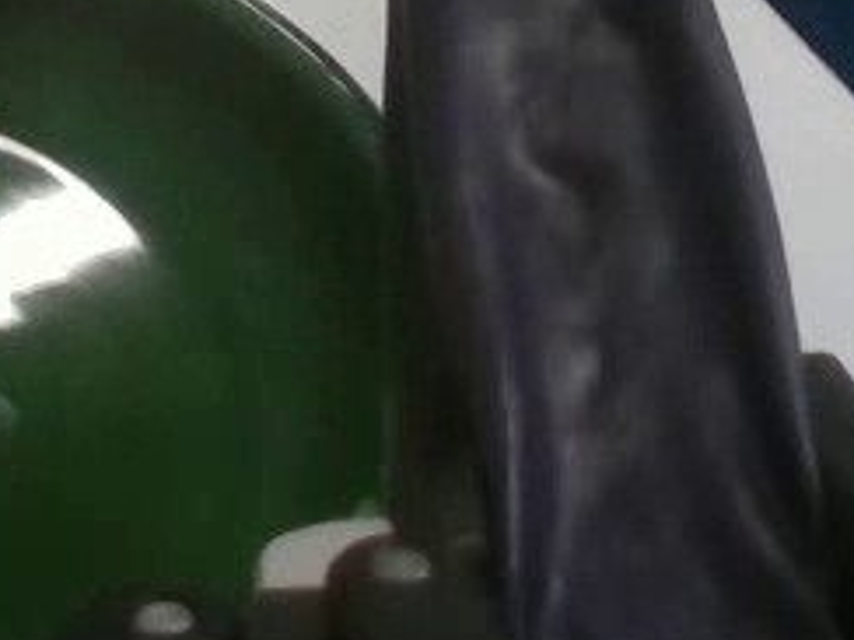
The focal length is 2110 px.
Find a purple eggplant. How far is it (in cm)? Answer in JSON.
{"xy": [603, 320], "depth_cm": 16.6}
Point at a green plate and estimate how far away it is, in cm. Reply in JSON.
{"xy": [36, 354], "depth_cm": 36.3}
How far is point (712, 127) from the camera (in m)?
0.173
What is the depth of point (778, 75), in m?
0.452
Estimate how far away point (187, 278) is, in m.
0.375
